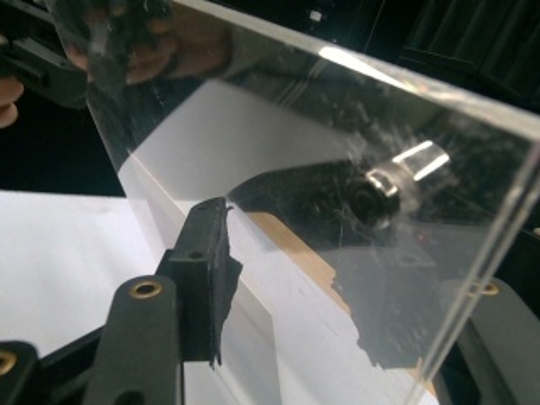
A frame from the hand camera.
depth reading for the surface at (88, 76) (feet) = 0.6
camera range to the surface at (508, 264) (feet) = 5.5
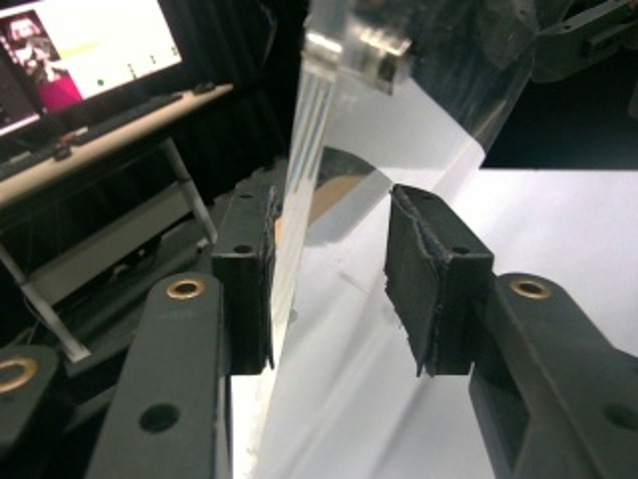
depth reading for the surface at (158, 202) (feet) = 6.3
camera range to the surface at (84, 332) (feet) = 6.1
